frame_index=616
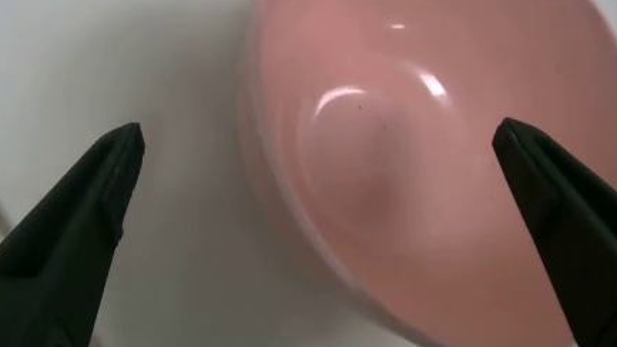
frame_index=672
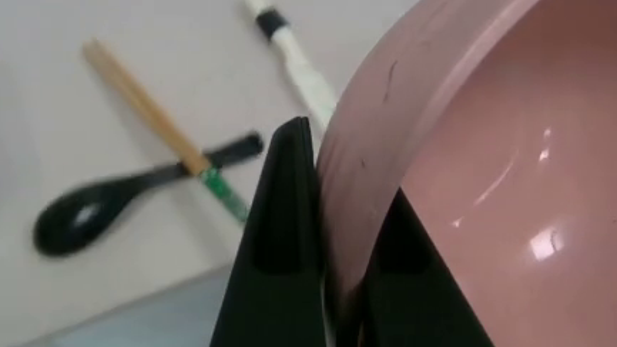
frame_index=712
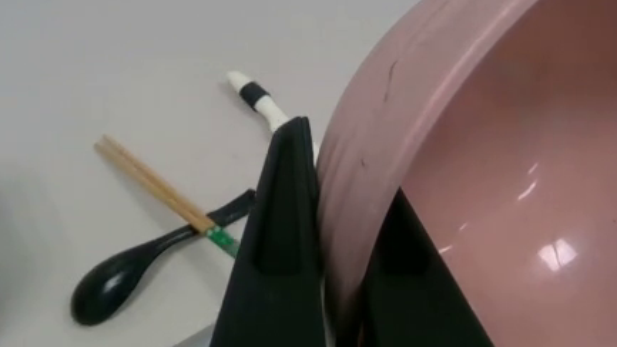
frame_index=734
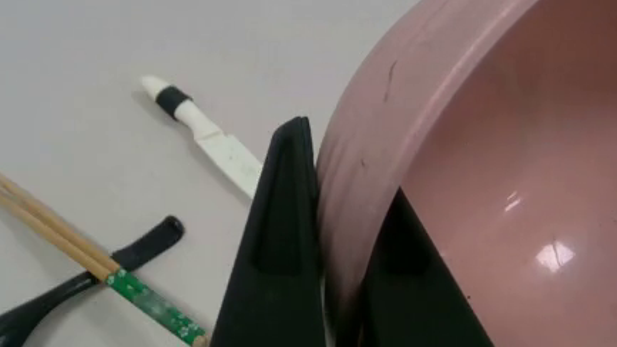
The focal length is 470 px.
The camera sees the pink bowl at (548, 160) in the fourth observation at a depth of 15 cm.
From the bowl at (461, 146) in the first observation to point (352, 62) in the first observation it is 6 cm.
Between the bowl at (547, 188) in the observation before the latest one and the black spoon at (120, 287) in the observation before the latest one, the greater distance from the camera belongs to the black spoon.
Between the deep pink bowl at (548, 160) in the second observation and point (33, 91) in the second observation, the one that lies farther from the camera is point (33, 91) in the second observation.
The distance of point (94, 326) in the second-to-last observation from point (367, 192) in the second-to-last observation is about 33 cm.
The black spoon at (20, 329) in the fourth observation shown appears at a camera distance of 25 cm.
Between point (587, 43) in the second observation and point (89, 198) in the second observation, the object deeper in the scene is point (89, 198) in the second observation.
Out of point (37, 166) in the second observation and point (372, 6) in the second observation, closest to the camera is point (37, 166) in the second observation.
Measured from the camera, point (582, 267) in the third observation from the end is 16 cm away.
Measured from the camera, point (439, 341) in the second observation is 7 cm away.
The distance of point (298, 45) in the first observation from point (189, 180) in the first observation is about 7 cm.
